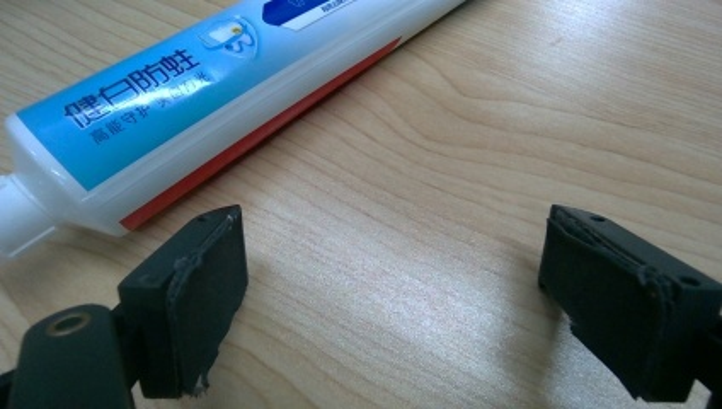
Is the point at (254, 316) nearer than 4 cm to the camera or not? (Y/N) N
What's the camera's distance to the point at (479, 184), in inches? 4.6 in
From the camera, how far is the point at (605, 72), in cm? 14.1 cm
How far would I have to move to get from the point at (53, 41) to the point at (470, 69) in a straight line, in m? 0.171 m
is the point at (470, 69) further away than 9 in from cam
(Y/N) N
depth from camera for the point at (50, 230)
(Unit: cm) 9.0 cm
